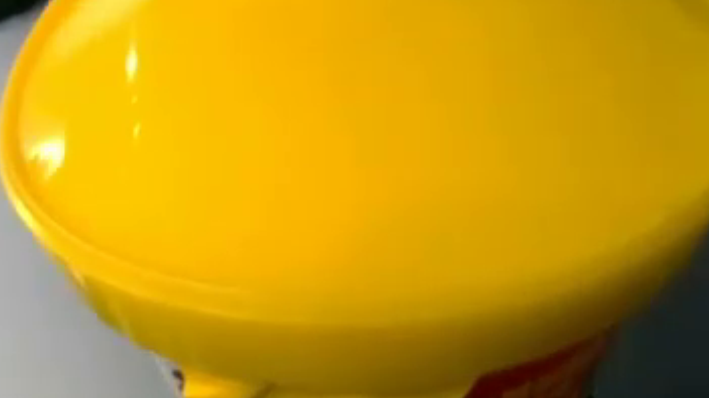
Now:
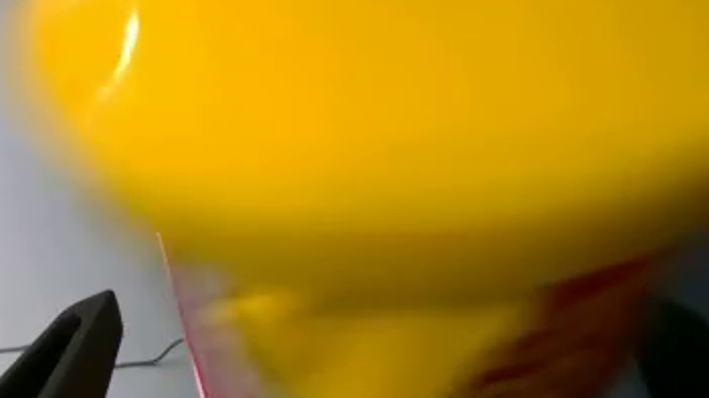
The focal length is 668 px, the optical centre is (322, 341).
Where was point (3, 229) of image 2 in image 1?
[2, 297]
